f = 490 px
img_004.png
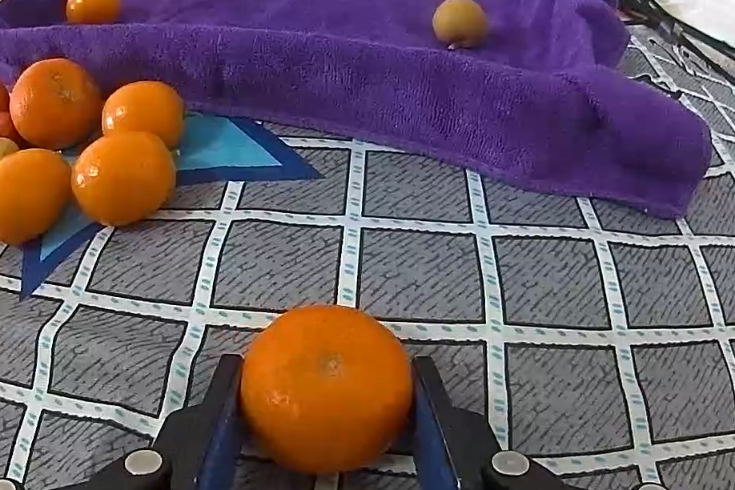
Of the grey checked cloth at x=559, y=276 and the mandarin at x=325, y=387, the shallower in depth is the mandarin.
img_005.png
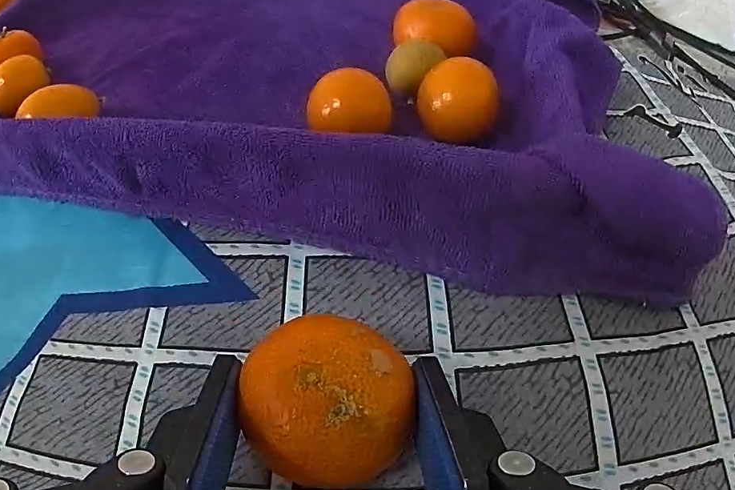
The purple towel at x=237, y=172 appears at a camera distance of 15 cm.
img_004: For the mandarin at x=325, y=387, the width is 4 cm.
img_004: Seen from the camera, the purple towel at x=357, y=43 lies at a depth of 17 cm.
